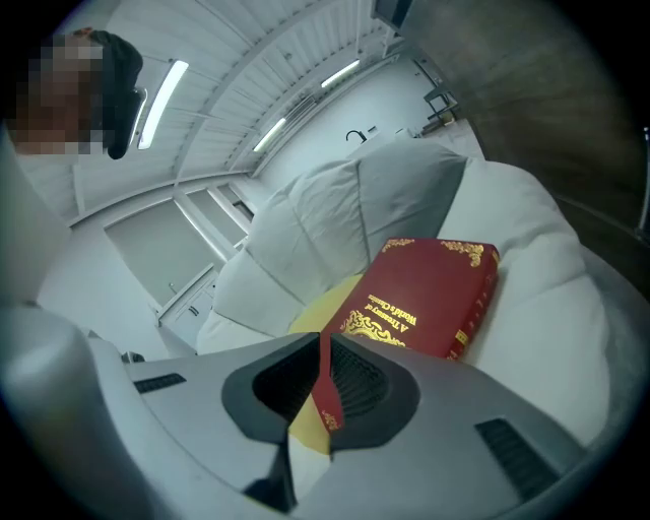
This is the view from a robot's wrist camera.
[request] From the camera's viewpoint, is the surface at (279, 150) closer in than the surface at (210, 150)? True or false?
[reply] false
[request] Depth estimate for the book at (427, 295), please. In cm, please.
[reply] 15
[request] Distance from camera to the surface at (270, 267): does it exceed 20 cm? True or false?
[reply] true
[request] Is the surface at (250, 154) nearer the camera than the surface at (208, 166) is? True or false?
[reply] false
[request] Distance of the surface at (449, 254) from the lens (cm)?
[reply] 15
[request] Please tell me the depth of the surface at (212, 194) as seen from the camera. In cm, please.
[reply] 317
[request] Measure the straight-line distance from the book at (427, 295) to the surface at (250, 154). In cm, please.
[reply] 527
